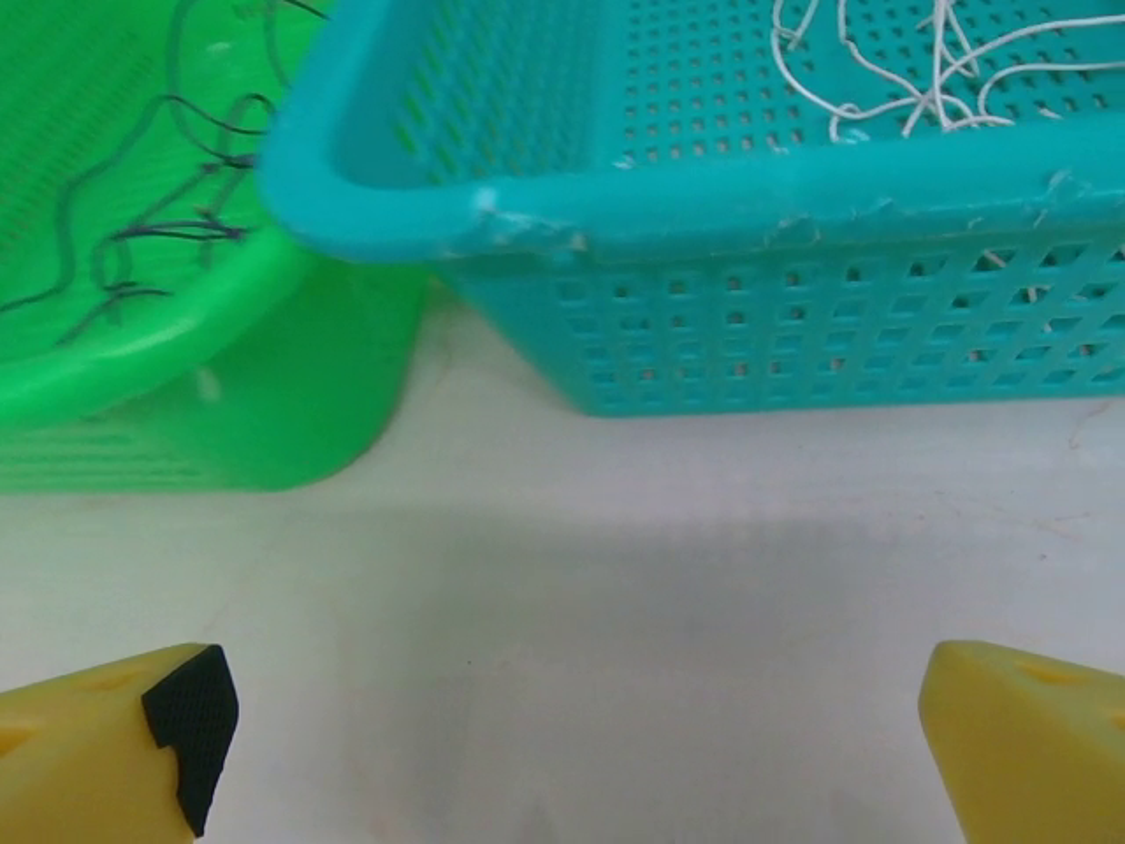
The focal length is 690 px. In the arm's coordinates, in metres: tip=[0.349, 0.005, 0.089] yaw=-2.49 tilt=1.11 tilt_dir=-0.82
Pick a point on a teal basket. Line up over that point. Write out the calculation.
Teal basket: pixel (572, 123)
Where the gripper would land: (639, 778)
Gap right in the image ≈ -0.007 m
Gap up in the image ≈ 0.219 m
Image right, in the arm's axes = (cos(yaw), sin(yaw)) = (cos(-2.49), sin(-2.49)) = (-0.795, -0.606)
Image up, in the arm's axes = (-sin(yaw), cos(yaw)) = (0.606, -0.795)
Move = gap right × image right + gap up × image up = -0.007 × (-0.795, -0.606) + 0.219 × (0.606, -0.795) = (0.138, -0.170) m
Target = tip + move = (0.349, 0.005) + (0.138, -0.170) = (0.487, -0.165) m
Distance to move = √(0.138² + (-0.170)²) = 0.219 m
Lined up before the move (within 0.02 m)? 0.219 ≥ 0.02, so no
